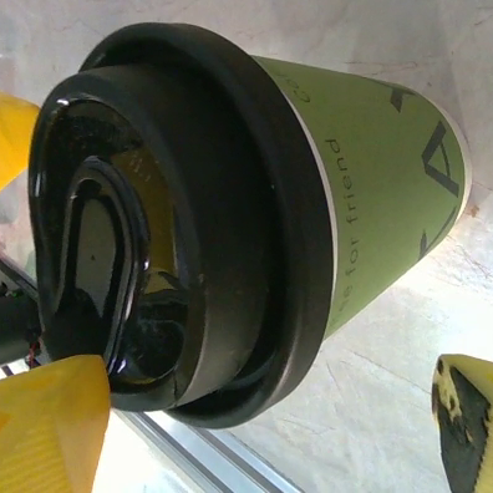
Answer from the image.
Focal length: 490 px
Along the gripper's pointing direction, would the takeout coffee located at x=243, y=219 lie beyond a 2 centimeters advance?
no
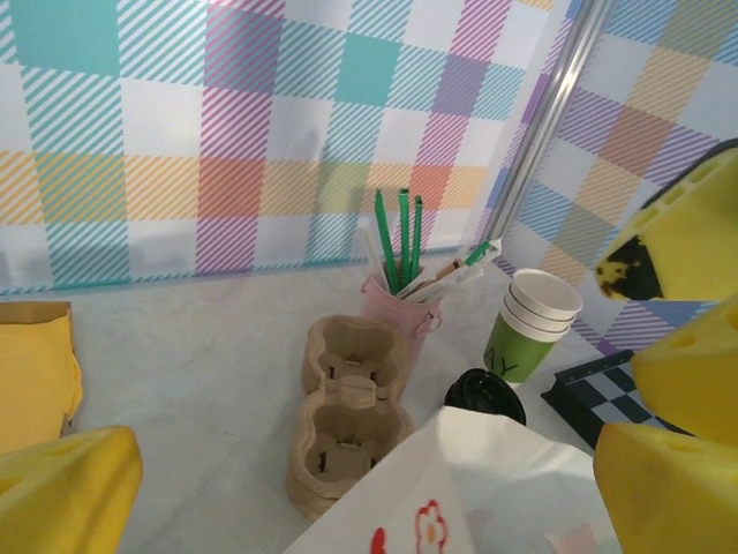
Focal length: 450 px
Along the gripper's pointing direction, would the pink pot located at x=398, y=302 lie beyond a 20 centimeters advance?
yes
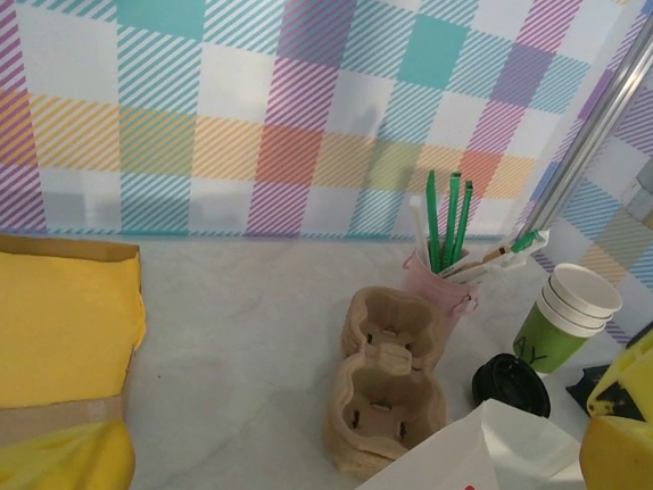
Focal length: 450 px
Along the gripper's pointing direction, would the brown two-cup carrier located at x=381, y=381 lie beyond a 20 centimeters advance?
yes
